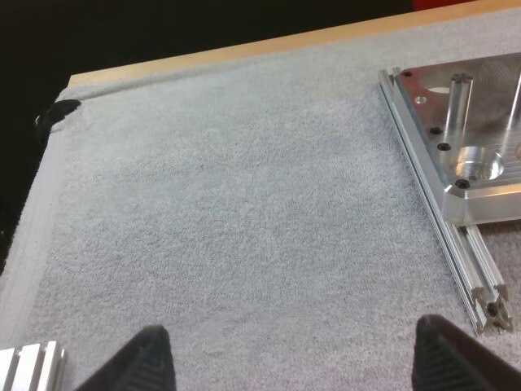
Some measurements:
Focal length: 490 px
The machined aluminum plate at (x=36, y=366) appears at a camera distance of 14.2 in.
